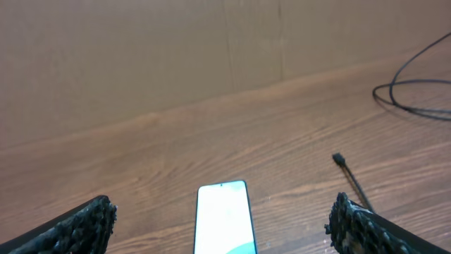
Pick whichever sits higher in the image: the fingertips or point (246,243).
the fingertips

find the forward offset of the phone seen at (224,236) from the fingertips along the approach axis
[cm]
12.1 cm

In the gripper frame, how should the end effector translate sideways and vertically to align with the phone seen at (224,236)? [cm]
0.2 cm left, 16.9 cm down

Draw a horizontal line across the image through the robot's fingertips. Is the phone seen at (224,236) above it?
no

